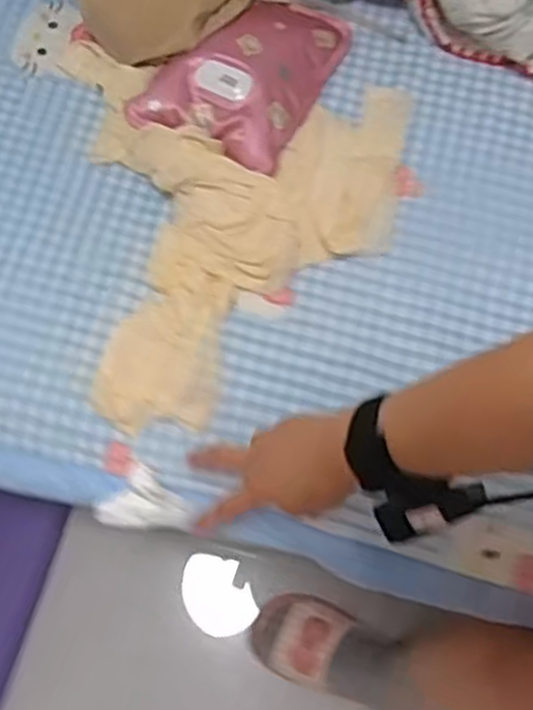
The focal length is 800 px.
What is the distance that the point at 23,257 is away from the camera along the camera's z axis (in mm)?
806

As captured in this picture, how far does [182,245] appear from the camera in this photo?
782 mm

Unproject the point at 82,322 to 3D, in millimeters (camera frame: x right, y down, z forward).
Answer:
(-182, -35, 786)

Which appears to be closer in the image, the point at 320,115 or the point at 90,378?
the point at 90,378

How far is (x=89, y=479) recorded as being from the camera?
2.548 ft

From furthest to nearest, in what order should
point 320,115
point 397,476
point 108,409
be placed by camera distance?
point 320,115 > point 108,409 > point 397,476

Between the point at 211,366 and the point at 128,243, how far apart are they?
15.2 cm

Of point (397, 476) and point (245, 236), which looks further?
point (245, 236)

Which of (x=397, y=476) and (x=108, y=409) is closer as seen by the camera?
(x=397, y=476)

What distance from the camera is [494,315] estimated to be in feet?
2.612

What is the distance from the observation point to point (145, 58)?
83.9 centimetres

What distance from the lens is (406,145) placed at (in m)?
0.838

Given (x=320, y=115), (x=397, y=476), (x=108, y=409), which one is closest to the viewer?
(x=397, y=476)

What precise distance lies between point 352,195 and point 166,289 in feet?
0.707

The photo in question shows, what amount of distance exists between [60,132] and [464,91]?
0.451 metres

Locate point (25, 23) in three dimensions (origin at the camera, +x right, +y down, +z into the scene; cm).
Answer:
(-28.2, -38.8, 88.3)

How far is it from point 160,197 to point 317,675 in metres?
0.653

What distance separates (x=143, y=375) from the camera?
0.754m

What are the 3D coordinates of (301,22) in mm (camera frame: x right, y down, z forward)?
(39, -371, 848)

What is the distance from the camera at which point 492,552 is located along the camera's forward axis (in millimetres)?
752

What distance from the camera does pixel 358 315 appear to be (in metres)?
0.794

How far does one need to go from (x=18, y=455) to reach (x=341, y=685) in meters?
0.553

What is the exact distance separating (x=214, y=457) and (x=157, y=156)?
0.309 metres
